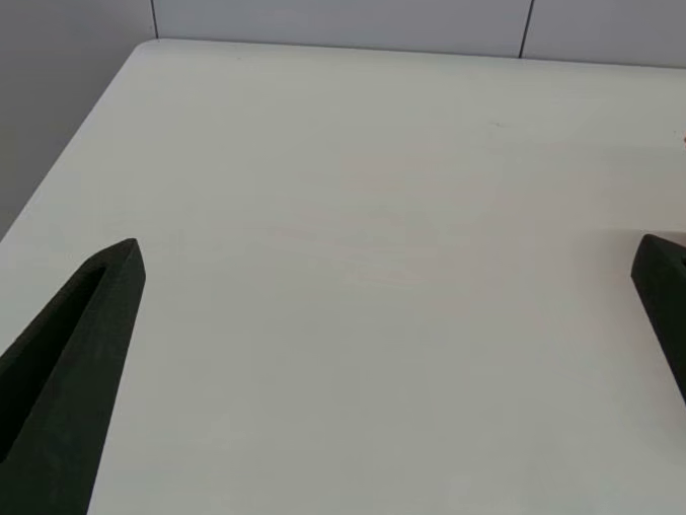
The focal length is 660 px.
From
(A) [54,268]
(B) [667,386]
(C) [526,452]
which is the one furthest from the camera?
(A) [54,268]

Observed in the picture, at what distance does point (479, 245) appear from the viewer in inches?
18.58

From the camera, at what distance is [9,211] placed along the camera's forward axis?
91.4 centimetres

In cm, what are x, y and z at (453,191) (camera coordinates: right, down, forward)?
(8.8, -5.2, 52.2)

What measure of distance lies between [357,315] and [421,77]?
35.0cm

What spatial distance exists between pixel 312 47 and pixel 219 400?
1.541 ft

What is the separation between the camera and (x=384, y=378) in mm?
375

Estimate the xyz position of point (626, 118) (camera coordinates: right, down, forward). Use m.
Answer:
(0.275, -0.135, 0.636)

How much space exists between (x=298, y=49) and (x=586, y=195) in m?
0.35

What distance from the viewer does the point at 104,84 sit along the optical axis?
76.9 centimetres

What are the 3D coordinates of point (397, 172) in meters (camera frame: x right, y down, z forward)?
(0.045, -0.069, 0.538)

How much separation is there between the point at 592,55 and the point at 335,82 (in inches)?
11.41

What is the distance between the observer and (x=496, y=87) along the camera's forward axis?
66.5 cm

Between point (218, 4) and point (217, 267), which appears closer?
point (217, 267)

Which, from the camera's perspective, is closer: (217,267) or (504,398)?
(504,398)

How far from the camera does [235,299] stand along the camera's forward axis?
1.370ft

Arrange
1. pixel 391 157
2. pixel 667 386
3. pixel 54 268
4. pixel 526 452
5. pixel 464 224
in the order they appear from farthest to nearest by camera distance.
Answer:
pixel 391 157
pixel 464 224
pixel 54 268
pixel 667 386
pixel 526 452

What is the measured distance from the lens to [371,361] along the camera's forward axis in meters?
0.39

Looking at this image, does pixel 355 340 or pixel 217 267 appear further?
pixel 217 267

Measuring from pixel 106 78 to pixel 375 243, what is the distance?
46.2 centimetres

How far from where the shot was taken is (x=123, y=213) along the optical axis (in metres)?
0.48

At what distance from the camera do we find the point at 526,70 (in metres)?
0.70

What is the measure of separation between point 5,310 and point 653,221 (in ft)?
1.53
